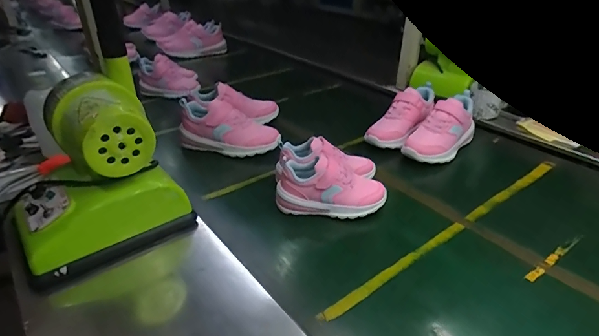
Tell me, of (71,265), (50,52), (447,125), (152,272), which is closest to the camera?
(71,265)

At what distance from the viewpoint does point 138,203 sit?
553mm

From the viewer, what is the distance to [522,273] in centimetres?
57.6

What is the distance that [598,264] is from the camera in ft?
2.92

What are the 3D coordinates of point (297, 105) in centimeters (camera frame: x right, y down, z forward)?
(-0.7, -20.5, 124.6)

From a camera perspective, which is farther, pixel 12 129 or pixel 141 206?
pixel 12 129

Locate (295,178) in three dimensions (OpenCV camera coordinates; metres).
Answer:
(-0.007, 0.018, 0.663)

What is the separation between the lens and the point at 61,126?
1.805 feet

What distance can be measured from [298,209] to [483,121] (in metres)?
0.59

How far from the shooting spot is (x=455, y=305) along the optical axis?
530mm

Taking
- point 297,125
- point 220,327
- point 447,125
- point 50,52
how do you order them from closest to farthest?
1. point 220,327
2. point 447,125
3. point 297,125
4. point 50,52

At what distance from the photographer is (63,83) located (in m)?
0.53

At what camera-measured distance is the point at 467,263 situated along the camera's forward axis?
1.965 feet

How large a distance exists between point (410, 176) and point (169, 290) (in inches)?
21.16

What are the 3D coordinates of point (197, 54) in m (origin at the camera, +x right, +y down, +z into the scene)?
(-0.416, -0.464, 1.551)

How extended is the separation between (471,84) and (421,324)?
2.412 ft

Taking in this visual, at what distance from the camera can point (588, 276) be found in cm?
89.2

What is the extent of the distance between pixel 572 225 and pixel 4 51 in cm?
194.3

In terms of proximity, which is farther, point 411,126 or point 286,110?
point 286,110

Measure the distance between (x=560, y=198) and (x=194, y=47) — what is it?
138.3 centimetres

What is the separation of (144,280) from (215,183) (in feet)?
1.17

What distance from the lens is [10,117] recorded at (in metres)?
0.95

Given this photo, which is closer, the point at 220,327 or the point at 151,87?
the point at 220,327
